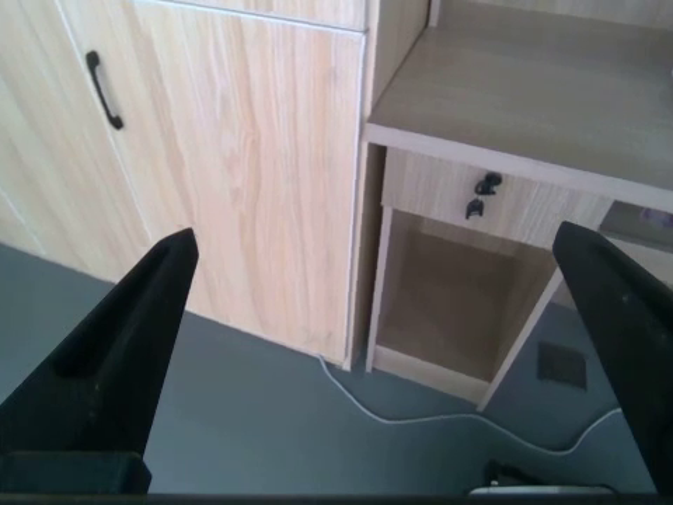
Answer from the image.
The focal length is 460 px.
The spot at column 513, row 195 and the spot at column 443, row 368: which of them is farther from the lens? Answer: The spot at column 443, row 368
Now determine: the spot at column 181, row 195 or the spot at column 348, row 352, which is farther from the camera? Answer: The spot at column 348, row 352
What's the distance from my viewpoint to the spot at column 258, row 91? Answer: 0.587 m
